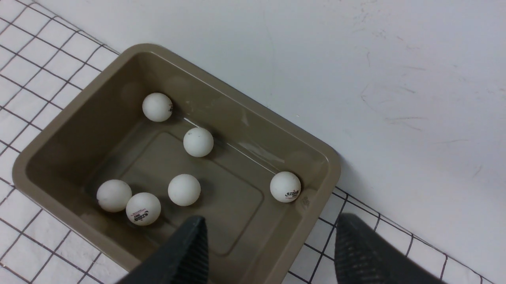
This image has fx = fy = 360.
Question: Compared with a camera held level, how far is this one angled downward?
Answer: 64 deg

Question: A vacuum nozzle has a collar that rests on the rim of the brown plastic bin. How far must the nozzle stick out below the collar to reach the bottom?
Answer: 3.6 in

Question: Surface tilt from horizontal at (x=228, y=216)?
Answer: 1 deg

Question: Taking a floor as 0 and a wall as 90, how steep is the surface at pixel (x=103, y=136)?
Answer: 80 deg

